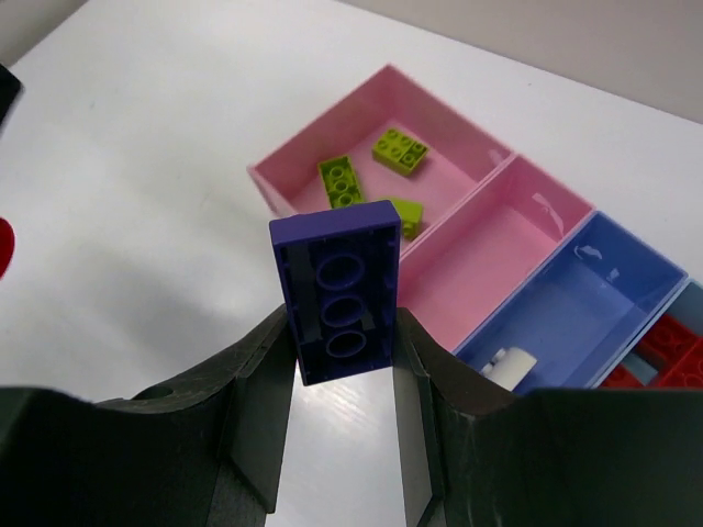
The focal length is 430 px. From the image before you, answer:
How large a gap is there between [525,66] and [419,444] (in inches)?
19.73

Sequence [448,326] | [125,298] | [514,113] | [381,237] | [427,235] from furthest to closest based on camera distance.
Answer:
[514,113], [125,298], [448,326], [427,235], [381,237]

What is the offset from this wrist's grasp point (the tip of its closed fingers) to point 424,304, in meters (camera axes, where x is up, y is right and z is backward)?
(-0.019, 0.061, -0.225)

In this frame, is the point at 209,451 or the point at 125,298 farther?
the point at 125,298

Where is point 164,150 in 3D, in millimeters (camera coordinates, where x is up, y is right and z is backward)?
(122, -219, -477)

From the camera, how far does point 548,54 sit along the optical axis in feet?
1.48

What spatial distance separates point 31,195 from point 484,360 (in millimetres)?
503

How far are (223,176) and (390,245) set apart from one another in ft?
1.26

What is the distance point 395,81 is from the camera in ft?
1.32

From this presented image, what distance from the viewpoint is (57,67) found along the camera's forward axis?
551 millimetres

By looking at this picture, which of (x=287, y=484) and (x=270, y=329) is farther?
(x=287, y=484)

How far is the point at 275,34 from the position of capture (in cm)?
53.5

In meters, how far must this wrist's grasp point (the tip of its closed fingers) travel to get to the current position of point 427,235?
0.19

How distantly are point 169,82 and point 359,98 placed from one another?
10.60 inches

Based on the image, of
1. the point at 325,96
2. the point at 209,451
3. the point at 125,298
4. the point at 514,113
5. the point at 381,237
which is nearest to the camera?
the point at 209,451

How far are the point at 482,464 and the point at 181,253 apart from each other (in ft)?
1.38

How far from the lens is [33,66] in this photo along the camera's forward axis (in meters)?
0.56

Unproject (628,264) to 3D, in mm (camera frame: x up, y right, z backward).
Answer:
(-3, 205, -327)

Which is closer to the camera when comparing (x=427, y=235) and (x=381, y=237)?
(x=381, y=237)

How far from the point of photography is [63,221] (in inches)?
17.77

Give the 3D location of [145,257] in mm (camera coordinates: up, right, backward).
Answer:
(3, -213, -424)

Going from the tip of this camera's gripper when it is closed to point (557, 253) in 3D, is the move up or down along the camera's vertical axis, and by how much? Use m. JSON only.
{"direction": "up", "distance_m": 0.024}

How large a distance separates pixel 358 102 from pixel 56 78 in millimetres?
420

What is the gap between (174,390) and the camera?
0.251ft

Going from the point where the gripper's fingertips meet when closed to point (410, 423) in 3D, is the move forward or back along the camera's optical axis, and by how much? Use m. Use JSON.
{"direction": "back", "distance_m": 0.060}

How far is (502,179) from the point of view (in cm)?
35.4

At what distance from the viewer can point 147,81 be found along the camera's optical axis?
0.52 metres
